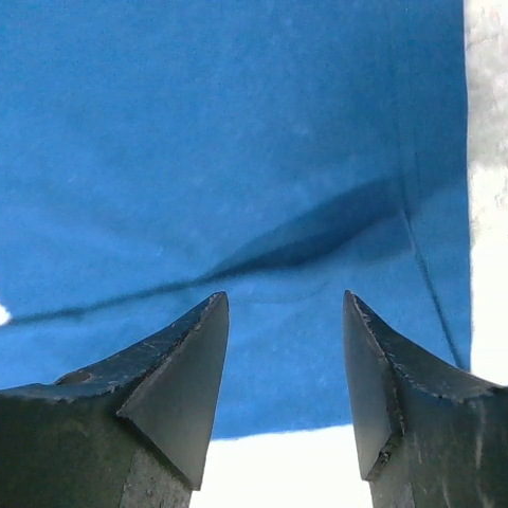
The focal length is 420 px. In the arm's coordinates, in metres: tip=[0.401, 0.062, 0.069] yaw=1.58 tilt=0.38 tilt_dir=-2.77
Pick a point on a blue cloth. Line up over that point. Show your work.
Blue cloth: at (157, 156)
Going straight down, the gripper lands at: (304, 234)
Error right in the picture ≈ -0.066 m
Error up in the picture ≈ 0.037 m
Picture right, in the arm's axes = (cos(yaw), sin(yaw)) = (cos(1.58), sin(1.58)) = (-0.009, 1.000)
Picture up, in the arm's axes = (-sin(yaw), cos(yaw)) = (-1.000, -0.009)
Move = error right · picture right + error up · picture up = -0.066 · (-0.009, 1.000) + 0.037 · (-1.000, -0.009) = (-0.036, -0.066) m
New position = tip + move = (0.401, 0.062) + (-0.036, -0.066) = (0.365, -0.004) m
Length of the move = √((-0.036)² + (-0.066)²) = 0.075 m
Already lined up (within 0.02 m)? 0.075 ≥ 0.02, so no
